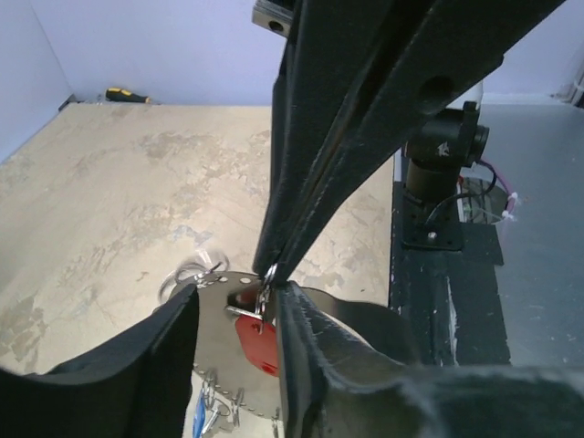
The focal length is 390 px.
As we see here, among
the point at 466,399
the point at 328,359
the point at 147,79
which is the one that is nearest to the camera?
the point at 466,399

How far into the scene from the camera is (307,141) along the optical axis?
0.352ft

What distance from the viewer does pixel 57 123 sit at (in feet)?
2.617

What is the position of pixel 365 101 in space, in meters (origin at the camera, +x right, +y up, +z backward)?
(0.018, 0.029, -0.100)

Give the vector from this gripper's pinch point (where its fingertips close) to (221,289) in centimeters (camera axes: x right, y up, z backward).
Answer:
(-0.9, -0.2, -0.3)

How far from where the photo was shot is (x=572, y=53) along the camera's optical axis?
0.665 metres

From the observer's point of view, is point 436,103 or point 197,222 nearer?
point 436,103

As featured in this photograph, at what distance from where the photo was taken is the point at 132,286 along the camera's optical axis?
1.578 ft

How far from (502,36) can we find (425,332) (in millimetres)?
379

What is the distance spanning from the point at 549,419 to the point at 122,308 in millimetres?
491

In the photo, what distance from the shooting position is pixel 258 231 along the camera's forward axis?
1.768 ft

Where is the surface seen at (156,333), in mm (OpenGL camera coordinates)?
(-33, -27, -92)

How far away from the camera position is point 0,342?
433 mm

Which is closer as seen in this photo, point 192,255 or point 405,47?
point 405,47

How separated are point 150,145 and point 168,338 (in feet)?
2.224

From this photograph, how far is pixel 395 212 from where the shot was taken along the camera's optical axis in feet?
1.790

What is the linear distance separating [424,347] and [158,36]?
735mm

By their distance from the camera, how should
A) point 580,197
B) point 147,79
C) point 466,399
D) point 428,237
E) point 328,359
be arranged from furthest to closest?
point 147,79 → point 580,197 → point 428,237 → point 328,359 → point 466,399

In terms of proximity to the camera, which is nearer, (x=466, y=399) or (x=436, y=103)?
(x=466, y=399)

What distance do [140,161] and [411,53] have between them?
65.6cm

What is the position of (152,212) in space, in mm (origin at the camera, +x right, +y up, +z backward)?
(-210, 10, -578)

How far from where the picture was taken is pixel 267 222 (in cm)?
12.6

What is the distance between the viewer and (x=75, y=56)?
836mm

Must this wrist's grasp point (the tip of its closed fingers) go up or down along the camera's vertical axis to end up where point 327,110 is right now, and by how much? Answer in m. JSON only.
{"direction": "up", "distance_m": 0.053}

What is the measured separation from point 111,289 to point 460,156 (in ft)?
1.472

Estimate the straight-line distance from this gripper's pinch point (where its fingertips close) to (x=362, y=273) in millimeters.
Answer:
351

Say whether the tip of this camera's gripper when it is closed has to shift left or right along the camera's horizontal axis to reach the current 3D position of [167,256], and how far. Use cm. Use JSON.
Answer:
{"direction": "left", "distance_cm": 14.8}
